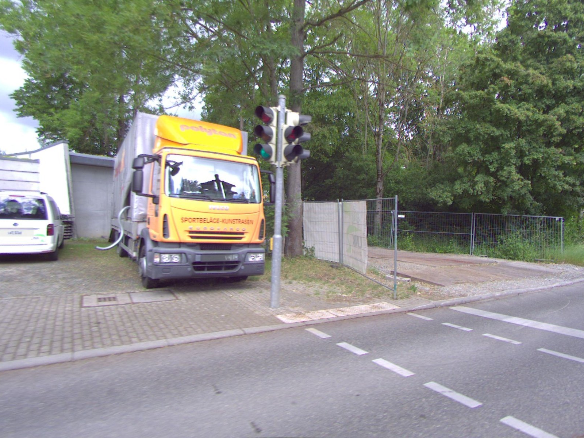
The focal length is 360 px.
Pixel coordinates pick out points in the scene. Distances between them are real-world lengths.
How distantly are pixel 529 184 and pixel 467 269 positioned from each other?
22.9 feet

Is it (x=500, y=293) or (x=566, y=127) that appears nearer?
(x=500, y=293)

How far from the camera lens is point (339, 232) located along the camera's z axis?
10551mm

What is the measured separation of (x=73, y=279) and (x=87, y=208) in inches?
409

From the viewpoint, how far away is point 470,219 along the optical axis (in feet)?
58.7

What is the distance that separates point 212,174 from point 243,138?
135cm

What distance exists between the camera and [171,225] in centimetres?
629

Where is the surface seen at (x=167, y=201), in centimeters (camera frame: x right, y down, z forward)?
(-219, -29, 631)

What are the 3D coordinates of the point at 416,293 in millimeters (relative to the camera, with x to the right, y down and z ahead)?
(2586, 1488, 7516)

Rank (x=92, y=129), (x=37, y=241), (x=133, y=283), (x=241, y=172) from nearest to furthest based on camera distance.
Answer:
1. (x=133, y=283)
2. (x=241, y=172)
3. (x=37, y=241)
4. (x=92, y=129)

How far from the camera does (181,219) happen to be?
6363 mm

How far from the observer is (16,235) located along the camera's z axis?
9.02 metres

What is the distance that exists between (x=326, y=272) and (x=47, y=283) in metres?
6.14

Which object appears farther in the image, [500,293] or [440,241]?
[440,241]

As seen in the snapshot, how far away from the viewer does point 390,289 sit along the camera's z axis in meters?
7.58

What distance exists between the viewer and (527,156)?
13933 millimetres

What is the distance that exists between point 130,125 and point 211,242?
3396 mm

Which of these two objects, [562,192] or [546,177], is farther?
[562,192]

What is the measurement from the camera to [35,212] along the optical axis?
9.23 metres

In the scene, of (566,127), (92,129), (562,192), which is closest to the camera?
(566,127)

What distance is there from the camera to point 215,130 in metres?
7.61

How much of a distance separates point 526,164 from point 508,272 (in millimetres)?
6721

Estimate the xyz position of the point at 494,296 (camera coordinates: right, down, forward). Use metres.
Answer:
(4.45, 1.65, 7.97)
